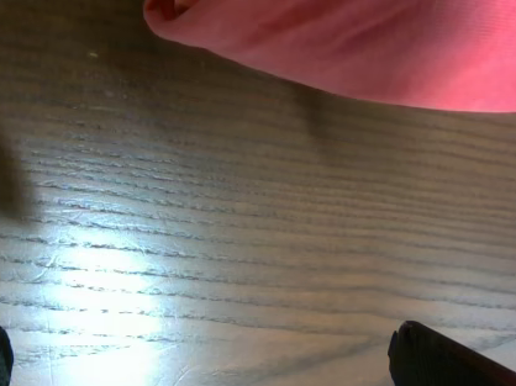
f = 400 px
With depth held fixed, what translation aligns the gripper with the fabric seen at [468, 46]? 3.2 in to the right, 2.4 in up
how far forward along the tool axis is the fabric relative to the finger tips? 2.3 in
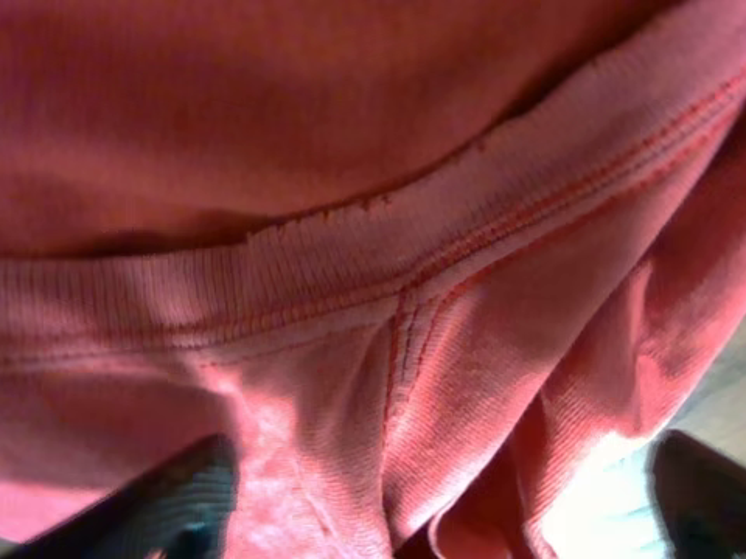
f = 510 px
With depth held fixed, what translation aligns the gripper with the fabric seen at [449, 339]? 0.1 in to the right, 0.9 in up
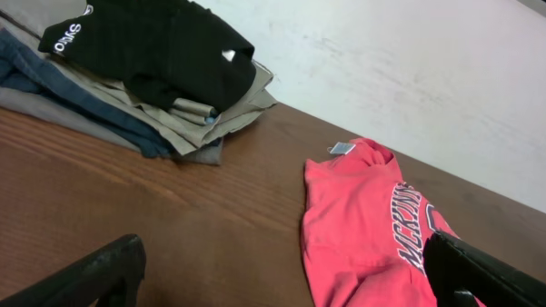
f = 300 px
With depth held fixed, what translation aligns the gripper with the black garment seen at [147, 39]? 6.1 in to the left, 1.3 in up
